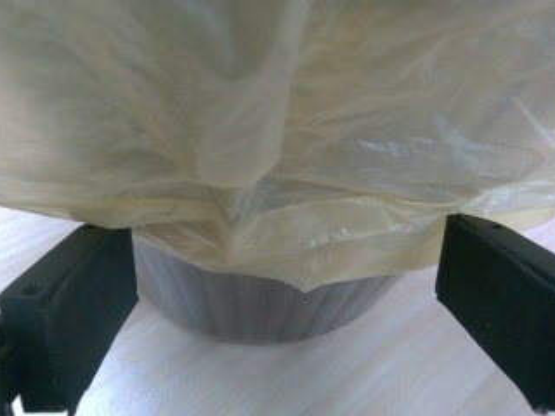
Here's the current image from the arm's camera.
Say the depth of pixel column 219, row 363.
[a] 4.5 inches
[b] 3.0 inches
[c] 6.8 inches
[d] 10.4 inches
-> c
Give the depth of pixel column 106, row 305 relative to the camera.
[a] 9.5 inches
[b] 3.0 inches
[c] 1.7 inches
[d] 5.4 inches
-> b
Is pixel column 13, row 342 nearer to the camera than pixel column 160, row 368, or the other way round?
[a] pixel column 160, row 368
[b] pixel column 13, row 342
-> b
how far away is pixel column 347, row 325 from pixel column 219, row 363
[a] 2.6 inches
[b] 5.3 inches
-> a
